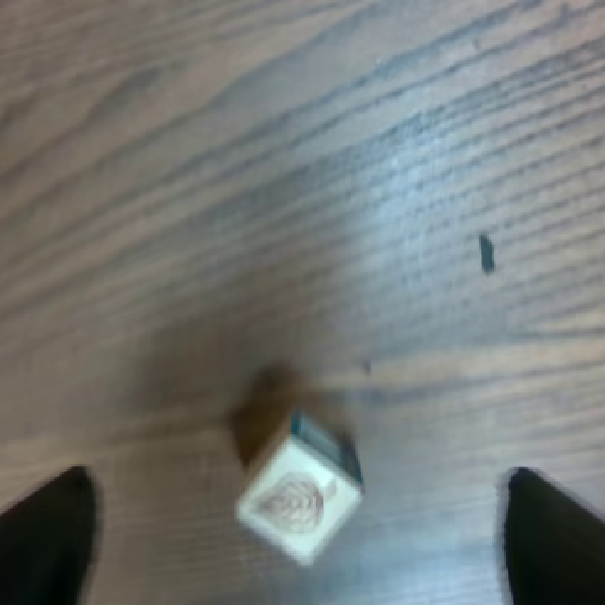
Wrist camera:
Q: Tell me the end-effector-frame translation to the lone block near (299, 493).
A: 0.3 cm to the right, then 5.4 cm down, then 5.4 cm forward
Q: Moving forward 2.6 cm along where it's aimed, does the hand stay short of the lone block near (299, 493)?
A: Yes
